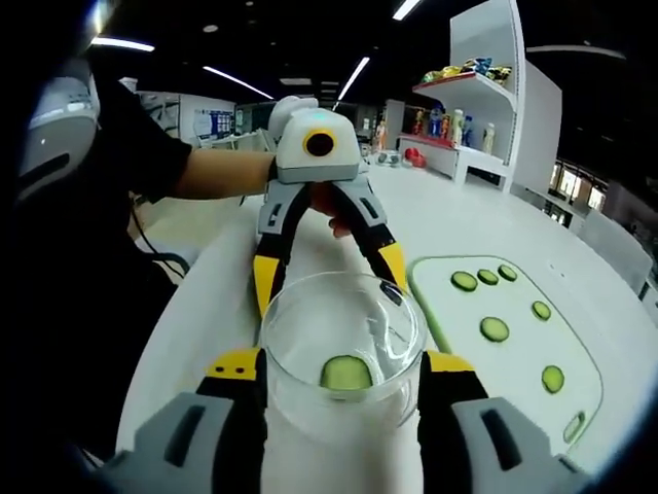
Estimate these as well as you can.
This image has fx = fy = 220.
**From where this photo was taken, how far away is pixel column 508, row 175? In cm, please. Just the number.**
82.5

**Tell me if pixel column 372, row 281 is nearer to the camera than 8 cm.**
Nope.

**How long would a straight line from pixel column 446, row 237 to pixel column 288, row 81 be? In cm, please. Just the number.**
671.7

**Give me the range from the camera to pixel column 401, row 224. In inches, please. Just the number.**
14.3

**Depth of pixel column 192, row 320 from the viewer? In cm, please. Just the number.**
15.8

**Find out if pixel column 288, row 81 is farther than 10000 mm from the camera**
Nope.

